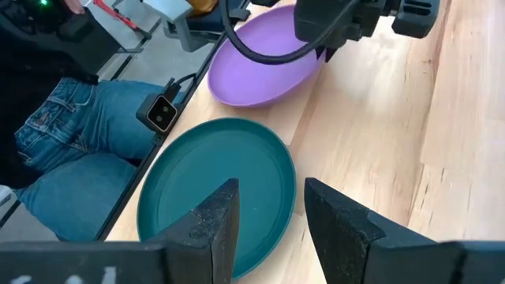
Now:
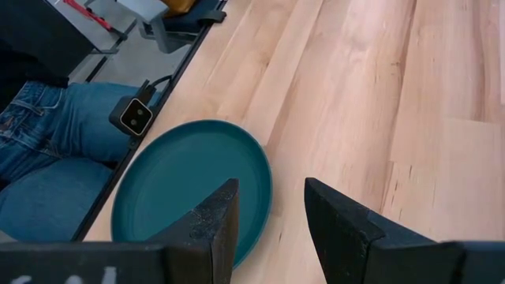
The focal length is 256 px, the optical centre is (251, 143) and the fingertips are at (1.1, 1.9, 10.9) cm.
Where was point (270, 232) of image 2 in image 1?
[293, 232]
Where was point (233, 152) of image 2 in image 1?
[256, 150]
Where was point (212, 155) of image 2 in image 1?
[235, 152]
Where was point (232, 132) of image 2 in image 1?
[255, 130]
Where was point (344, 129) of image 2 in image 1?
[371, 129]
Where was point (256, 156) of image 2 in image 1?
[279, 155]
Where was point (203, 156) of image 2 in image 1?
[226, 154]
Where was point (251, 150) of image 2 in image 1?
[275, 149]
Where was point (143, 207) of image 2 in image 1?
[166, 205]
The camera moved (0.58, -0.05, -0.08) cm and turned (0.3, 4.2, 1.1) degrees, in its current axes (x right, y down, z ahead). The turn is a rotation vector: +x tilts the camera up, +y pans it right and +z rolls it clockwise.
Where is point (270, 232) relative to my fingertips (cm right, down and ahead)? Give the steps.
Same point in image 1: (293, 232)
Lens distortion: small
Without the rotation = (293, 232) rotated by (-0.3, -4.2, -1.1) degrees = (276, 232)
Disparity in x = 276 - 270 = 6 px, too small to triangulate
Estimated depth: about 26.8 cm
Right of the camera = (x - centre x) * depth / focal length = (270 - 251) * 26.8 / 256 = 2.0 cm
Down from the camera = (y - centre y) * depth / focal length = (232 - 143) * 26.8 / 256 = 9.3 cm
From the fingertips = (right, down, depth) - fingertips = (2.0, 9.3, 26.8) - (1.1, 1.9, 10.9) = (0.9, 7.4, 15.9) cm
Would closing now pinch that exact spot? no
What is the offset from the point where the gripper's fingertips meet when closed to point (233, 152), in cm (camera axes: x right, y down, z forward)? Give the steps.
Same point in image 1: (256, 150)
Lens distortion: small
Without the rotation = (256, 150) rotated by (-0.3, -4.2, -1.1) degrees = (237, 151)
Disparity in x = 237 - 233 = 4 px, too small to triangulate
Estimated depth: about 32.2 cm
Right of the camera = (x - centre x) * depth / focal length = (233 - 251) * 32.2 / 256 = -2.3 cm
Down from the camera = (y - centre y) * depth / focal length = (152 - 143) * 32.2 / 256 = 1.1 cm
From the fingertips = (right, down, depth) - fingertips = (-2.3, 1.1, 32.2) - (1.1, 1.9, 10.9) = (-3.4, -0.8, 21.3) cm
Would closing now pinch that exact spot? no
